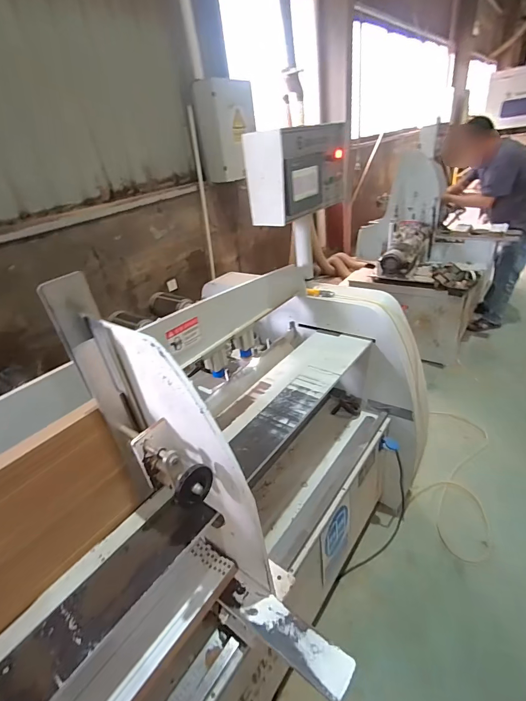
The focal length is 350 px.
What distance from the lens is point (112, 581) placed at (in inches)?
24.98

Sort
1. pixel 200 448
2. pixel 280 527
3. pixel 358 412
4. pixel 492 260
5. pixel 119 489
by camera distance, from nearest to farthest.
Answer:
pixel 200 448, pixel 119 489, pixel 280 527, pixel 358 412, pixel 492 260

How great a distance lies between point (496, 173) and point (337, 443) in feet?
6.922

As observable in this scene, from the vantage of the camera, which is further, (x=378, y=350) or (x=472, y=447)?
(x=472, y=447)

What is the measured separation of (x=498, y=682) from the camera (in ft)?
3.507

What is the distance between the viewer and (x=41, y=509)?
0.623 meters

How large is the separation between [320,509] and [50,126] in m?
2.501

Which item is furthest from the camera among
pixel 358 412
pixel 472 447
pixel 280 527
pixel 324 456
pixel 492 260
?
pixel 492 260

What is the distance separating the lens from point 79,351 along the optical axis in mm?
626

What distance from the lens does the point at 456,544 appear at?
140.1cm

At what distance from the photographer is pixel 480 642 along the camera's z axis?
114.8 centimetres

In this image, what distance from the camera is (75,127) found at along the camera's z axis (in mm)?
2187

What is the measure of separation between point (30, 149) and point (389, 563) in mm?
2780

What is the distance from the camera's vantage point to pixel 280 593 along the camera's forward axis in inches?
32.64

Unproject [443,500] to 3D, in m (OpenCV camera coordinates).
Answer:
(0.794, 0.662, 1.540)

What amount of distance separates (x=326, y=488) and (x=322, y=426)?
0.277m

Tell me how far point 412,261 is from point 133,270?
5.884ft

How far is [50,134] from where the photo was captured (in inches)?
81.13

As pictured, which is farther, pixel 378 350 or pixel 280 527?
pixel 378 350

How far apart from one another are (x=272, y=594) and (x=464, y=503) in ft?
3.709

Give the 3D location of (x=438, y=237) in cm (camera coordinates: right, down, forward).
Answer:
(118.2, -75.9, 235.9)

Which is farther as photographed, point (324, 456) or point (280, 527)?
point (324, 456)

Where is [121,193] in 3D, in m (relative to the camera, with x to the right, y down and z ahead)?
(-0.983, -1.085, 2.424)
